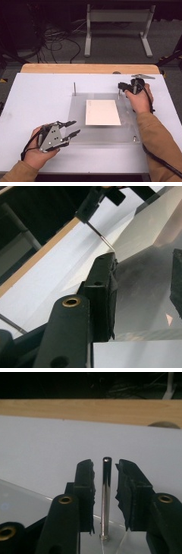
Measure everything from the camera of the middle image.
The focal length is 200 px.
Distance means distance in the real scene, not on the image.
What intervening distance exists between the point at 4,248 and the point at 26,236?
21.1 cm

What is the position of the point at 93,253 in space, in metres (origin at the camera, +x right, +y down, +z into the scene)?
(0.007, -0.043, 0.383)

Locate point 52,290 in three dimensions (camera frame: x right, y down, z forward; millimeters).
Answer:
(-61, 22, 359)

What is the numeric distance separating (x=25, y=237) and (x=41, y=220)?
0.401m

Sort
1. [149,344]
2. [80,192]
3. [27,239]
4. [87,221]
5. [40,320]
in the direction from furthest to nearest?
[27,239], [80,192], [87,221], [40,320], [149,344]

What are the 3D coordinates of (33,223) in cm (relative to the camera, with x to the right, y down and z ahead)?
(-56.3, -53.5, 220.9)

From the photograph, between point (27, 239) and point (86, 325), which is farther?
point (27, 239)

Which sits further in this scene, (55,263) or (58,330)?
(55,263)

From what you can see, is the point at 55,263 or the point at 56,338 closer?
the point at 56,338

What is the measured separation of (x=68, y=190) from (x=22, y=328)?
54.73 inches

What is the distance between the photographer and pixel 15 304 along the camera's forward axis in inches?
15.14

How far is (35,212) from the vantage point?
222.3 cm

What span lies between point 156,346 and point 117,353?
0.136 feet

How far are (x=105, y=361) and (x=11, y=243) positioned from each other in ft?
6.067

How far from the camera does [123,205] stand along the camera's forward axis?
0.500 meters

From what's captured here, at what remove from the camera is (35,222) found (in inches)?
87.81

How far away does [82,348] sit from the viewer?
0.061 meters

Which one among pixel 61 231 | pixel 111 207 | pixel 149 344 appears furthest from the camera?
pixel 61 231

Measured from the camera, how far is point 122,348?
203 mm

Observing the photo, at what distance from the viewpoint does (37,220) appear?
7.367ft

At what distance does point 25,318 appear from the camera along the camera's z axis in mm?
336

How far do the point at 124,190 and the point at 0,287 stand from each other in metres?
0.414

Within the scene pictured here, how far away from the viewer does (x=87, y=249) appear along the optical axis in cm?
41.1
